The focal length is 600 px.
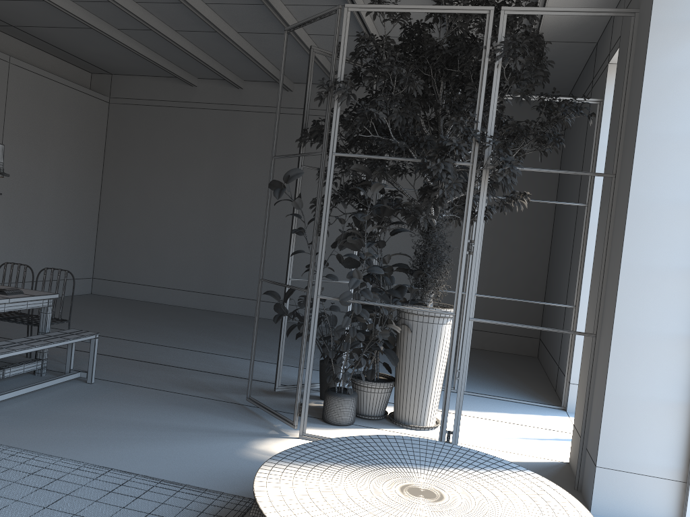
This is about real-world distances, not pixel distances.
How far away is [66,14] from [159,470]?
7.15 m

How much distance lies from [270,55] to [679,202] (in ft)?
23.0

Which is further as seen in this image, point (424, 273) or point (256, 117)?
point (256, 117)

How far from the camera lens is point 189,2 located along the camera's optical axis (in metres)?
7.04

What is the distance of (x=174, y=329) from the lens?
350 inches

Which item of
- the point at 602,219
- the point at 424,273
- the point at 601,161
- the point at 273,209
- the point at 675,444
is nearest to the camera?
the point at 675,444

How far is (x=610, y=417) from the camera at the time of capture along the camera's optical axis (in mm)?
3847

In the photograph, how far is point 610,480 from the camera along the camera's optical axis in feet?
12.6

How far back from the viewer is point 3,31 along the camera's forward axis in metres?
9.54

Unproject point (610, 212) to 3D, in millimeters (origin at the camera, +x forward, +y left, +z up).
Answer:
(4196, -1862, 324)

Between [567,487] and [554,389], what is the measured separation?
3.42 meters

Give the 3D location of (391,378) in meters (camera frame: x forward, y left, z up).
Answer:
(5.62, -0.44, -1.13)

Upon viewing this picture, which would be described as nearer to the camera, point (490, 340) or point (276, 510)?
point (276, 510)

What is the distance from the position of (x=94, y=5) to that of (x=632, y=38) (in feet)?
22.2

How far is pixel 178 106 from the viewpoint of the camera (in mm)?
11356

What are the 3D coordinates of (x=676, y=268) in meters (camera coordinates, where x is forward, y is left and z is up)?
(3.75, -2.08, -0.07)

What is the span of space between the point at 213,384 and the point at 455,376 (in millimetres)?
2706

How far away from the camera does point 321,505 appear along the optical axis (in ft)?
9.02

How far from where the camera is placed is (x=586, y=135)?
24.0 feet

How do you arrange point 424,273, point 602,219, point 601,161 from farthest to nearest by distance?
point 601,161 → point 424,273 → point 602,219

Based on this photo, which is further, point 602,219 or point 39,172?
point 39,172

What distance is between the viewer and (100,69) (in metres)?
11.4

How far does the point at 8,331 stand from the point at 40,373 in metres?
2.28
